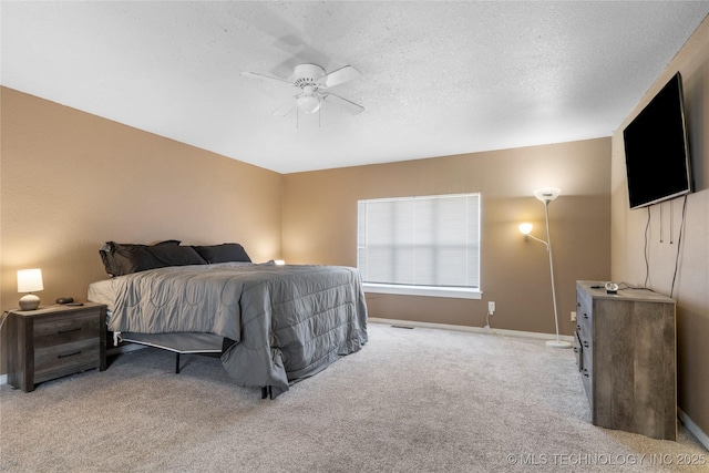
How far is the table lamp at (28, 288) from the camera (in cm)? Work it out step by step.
Opposite edges: (28, 268), (31, 310)
Real size ≈ 32.4 cm
Size in the image = √((31 − 28)² + (310 − 268)²) = 42 px
Focal length ≈ 340 px
Depth = focal length × real size ÷ size in the image = 340 × 32.4 ÷ 42 = 262.3 cm
